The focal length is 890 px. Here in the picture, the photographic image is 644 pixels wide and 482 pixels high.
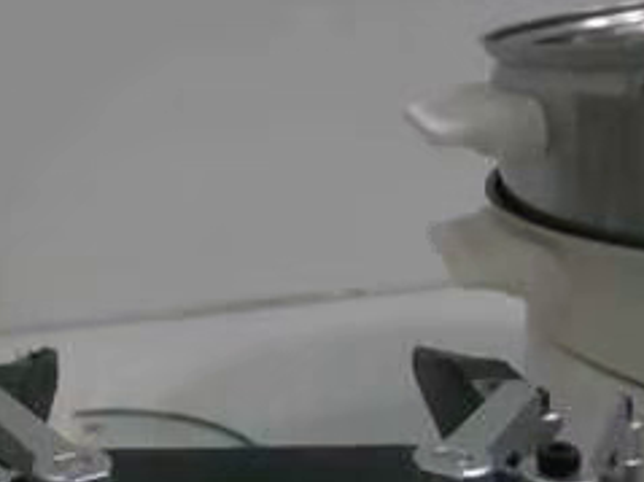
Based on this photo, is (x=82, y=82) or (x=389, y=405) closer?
(x=389, y=405)

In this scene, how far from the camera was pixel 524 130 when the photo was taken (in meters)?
0.353

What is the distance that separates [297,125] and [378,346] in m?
0.186

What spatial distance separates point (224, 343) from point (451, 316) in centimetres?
17.1

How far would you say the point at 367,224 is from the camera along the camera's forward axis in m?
0.740

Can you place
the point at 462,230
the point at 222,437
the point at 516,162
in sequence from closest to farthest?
1. the point at 516,162
2. the point at 462,230
3. the point at 222,437

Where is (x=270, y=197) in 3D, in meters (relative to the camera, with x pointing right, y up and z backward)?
(-0.044, 0.036, -0.728)

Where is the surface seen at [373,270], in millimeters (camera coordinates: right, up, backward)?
(39, -23, -753)

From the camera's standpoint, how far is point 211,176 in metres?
0.720

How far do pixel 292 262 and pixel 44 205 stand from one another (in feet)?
0.696

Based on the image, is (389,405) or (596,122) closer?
(596,122)

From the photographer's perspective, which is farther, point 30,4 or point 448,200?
point 448,200

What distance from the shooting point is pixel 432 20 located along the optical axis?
27.35 inches

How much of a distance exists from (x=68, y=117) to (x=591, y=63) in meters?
0.482

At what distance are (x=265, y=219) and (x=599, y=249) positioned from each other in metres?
0.424

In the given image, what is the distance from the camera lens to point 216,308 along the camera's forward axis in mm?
751

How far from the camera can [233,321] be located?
722mm

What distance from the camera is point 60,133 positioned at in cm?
69.9

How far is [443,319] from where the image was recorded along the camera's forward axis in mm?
694

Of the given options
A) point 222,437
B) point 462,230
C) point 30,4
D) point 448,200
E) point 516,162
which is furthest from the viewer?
point 448,200

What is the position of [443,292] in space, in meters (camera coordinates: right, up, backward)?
(0.094, -0.040, -0.743)

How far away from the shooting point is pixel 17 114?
69.2cm

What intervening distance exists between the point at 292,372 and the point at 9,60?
1.094 ft
